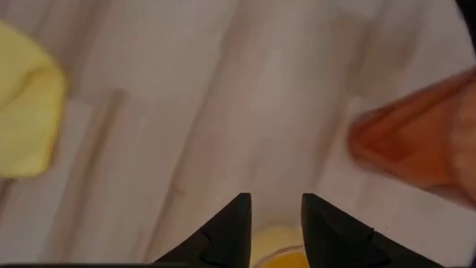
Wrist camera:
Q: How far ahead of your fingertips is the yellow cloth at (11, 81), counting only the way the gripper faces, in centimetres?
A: approx. 17cm
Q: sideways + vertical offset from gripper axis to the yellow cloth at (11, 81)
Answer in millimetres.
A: 222mm to the left, 32mm up
